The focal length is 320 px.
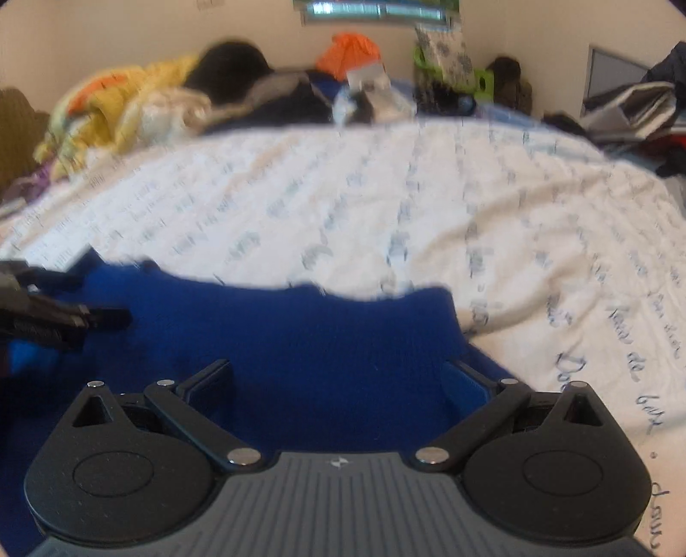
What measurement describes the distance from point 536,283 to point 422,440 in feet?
0.523

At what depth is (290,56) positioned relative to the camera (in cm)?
167.3

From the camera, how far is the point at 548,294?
0.667 ft

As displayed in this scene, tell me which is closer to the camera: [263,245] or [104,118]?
[263,245]

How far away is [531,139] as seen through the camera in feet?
1.546

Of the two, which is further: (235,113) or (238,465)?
(235,113)

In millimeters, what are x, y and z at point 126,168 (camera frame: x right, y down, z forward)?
(-437, -246, 515)

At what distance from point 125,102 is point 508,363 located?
41.15 inches

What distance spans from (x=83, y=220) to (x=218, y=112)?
44.5 centimetres

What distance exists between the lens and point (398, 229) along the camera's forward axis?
27.8 centimetres

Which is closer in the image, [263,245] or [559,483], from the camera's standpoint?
[559,483]

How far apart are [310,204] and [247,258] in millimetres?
99

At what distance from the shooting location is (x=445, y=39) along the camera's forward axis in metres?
1.644

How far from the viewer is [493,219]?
28.2 centimetres

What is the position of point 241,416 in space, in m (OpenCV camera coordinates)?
(-0.050, 0.064, 0.147)

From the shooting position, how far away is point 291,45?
162.4 centimetres

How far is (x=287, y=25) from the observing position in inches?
60.00

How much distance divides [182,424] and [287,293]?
0.498 ft

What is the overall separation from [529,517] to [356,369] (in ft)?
0.439

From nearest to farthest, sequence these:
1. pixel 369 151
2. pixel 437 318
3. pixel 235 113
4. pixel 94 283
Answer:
pixel 437 318, pixel 94 283, pixel 369 151, pixel 235 113

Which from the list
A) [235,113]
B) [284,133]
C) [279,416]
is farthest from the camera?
[235,113]

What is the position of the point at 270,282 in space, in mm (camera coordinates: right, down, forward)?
(-52, -5, 237)

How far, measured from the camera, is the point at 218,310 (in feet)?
0.679
